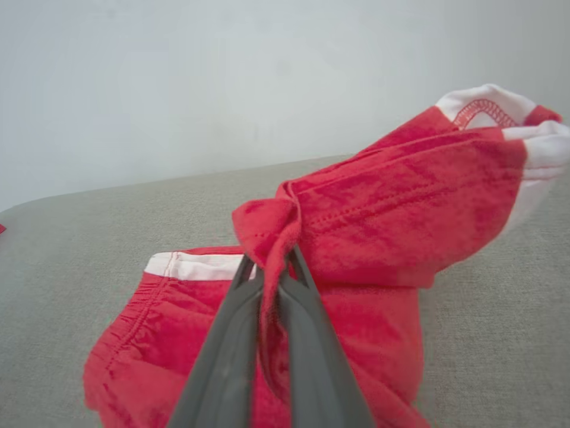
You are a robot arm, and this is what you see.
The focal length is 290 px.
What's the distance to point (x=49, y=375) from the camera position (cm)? roughly 21.2 cm
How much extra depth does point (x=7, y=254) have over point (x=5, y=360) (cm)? roughly 14.8 cm
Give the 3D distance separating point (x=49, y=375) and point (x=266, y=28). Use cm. roughly 52.1 cm
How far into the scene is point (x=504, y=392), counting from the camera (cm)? roughly 14.4 cm
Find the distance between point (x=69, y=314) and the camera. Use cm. roughly 25.7 cm
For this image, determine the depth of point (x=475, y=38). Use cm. roughly 43.8 cm
